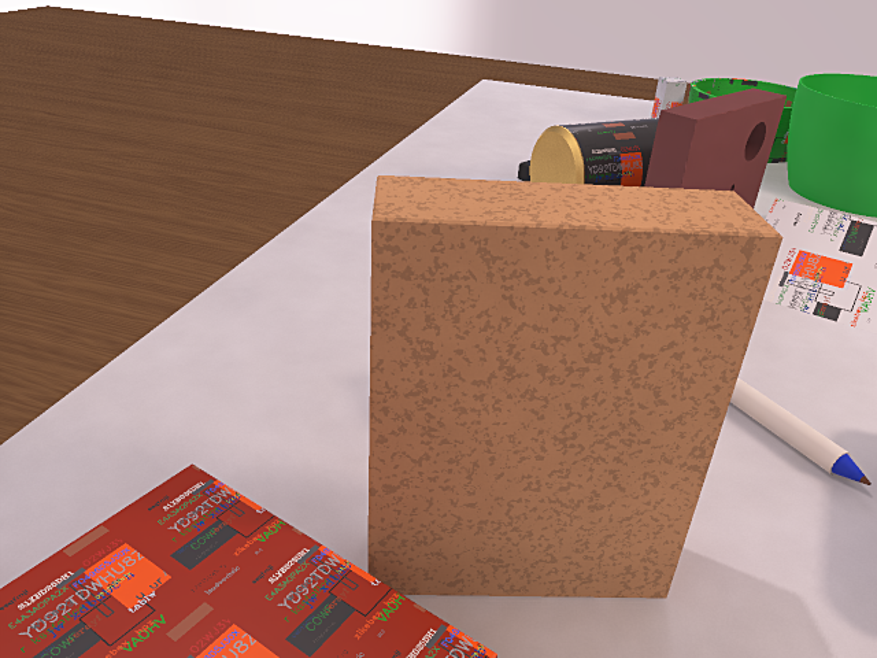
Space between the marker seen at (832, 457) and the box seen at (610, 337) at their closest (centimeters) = 10.3
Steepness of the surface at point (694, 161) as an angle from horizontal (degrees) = 89
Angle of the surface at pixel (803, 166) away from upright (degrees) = 15
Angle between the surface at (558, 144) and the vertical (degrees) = 1
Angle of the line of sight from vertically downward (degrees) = 59
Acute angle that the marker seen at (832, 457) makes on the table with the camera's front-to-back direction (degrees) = 30
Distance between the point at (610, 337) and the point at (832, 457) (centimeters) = 18.8
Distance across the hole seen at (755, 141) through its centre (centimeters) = 2.9
